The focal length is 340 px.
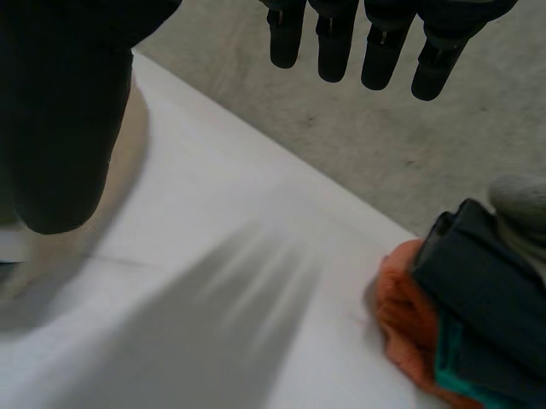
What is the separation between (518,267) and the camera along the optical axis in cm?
21.7

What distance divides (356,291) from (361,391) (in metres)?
0.119

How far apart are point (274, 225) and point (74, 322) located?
22.9cm

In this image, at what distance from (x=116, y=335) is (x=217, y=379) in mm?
61

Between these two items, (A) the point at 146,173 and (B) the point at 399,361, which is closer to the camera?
(B) the point at 399,361

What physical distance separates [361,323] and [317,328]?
5.8cm

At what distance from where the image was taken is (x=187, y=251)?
0.263m

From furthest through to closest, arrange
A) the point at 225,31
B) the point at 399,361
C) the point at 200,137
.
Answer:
the point at 225,31 → the point at 200,137 → the point at 399,361

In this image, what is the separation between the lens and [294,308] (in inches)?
10.69

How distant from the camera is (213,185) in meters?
0.377

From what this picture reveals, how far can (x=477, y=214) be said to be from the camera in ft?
0.994

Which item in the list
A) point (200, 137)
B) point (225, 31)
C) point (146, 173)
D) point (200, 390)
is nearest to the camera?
point (200, 390)

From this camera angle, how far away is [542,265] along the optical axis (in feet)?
0.731

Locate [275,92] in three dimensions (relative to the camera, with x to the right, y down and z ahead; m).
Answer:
(0.012, -0.216, 0.664)

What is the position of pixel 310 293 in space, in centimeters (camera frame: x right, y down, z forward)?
(3.6, 8.2, 30.1)

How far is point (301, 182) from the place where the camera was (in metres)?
0.548

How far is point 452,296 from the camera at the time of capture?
0.225 m

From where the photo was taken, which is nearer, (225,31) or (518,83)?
(518,83)

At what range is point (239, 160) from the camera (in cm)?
48.5

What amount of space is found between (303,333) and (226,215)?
139mm

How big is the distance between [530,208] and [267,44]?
53.4cm

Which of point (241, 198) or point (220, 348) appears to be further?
point (241, 198)

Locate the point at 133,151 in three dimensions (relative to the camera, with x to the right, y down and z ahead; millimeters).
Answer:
(-142, -52, 348)
